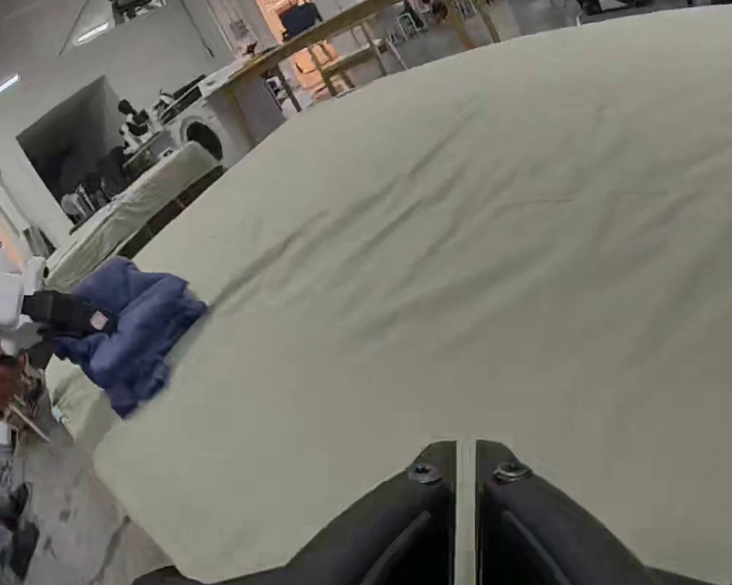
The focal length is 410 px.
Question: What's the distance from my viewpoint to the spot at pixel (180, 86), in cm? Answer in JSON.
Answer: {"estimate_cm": 667.8}

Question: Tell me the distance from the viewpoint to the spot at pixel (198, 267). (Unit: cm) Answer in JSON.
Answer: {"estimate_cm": 60.9}

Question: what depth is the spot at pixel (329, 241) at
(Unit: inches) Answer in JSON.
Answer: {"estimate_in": 17.0}

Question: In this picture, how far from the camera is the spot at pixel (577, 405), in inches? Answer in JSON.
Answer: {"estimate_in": 6.7}

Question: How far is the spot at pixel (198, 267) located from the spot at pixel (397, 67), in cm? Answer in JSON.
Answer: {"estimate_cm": 342.3}

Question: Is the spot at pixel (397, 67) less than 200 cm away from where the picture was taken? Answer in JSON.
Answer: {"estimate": false}

